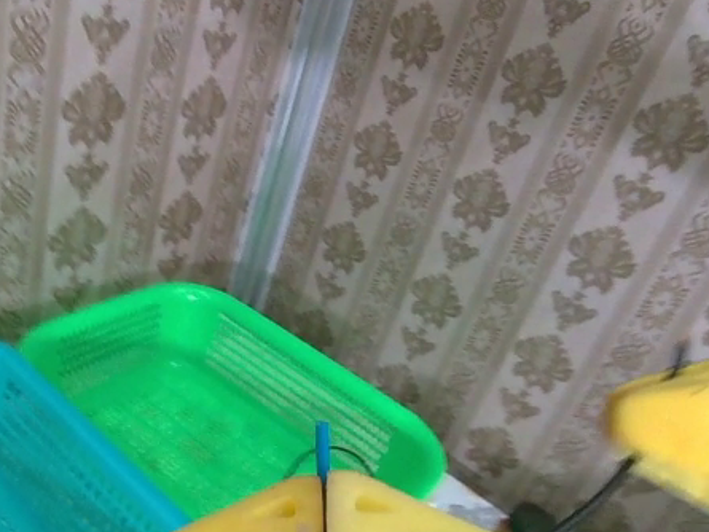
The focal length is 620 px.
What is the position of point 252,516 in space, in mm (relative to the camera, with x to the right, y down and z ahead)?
(-13, 32, 77)

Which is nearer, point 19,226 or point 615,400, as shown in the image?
point 615,400

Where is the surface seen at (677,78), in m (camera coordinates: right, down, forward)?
(0.294, -0.170, 0.585)

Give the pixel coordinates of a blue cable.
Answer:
(322, 448)

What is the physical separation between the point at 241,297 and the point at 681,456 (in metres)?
0.763

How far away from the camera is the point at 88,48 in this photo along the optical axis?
52.3 centimetres

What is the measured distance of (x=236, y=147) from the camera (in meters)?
0.753

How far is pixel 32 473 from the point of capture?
1.624 feet

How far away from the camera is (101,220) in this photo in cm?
62.9

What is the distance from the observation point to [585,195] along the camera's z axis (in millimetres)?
646

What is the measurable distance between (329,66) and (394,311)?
1.031 feet

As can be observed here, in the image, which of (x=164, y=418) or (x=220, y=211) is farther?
(x=220, y=211)

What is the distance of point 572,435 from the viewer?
0.704m

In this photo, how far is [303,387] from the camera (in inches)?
26.80

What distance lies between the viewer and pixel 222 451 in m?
0.635

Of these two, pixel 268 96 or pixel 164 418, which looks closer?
pixel 164 418

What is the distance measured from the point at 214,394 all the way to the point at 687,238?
0.518 meters

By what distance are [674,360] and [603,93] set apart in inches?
10.77
